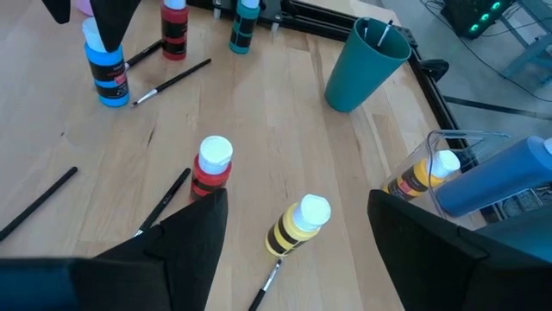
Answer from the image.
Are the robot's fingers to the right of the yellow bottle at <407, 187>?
no

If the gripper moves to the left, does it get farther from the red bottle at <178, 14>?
no

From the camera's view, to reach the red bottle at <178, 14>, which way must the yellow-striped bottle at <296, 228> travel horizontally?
left

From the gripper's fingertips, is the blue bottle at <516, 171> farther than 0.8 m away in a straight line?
no

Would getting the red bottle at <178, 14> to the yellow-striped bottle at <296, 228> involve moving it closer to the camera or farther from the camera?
closer

